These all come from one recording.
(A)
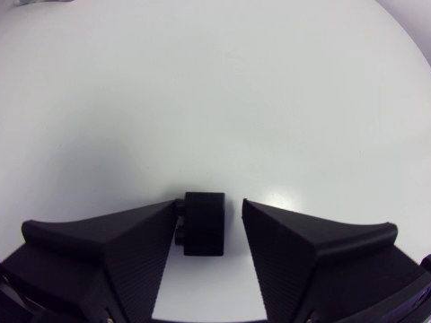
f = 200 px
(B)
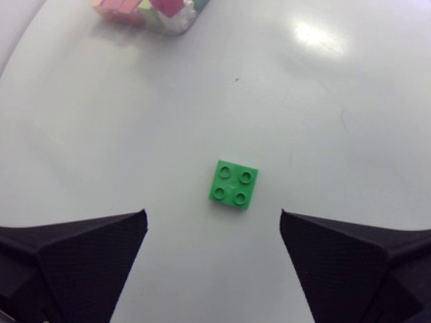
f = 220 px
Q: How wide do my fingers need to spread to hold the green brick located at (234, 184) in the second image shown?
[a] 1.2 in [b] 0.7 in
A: a
